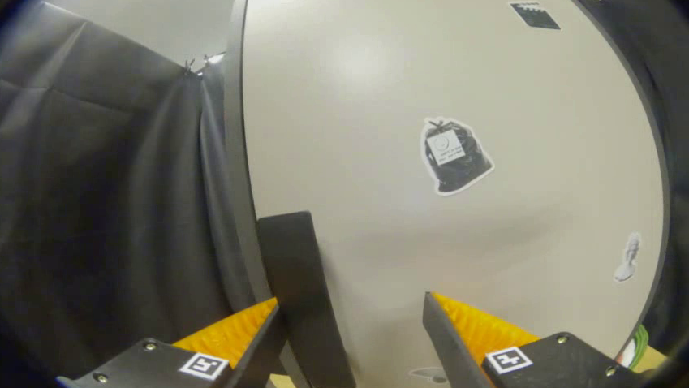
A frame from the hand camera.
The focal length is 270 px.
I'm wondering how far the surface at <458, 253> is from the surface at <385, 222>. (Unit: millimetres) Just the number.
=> 49
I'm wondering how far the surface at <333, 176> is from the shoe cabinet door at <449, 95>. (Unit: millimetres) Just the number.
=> 92
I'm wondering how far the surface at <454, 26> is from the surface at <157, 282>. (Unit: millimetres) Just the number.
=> 865
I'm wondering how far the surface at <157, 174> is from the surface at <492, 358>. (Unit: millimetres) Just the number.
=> 912
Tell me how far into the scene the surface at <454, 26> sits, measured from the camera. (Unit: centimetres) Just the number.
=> 14.4
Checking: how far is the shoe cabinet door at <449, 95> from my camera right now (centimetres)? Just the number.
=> 14.5
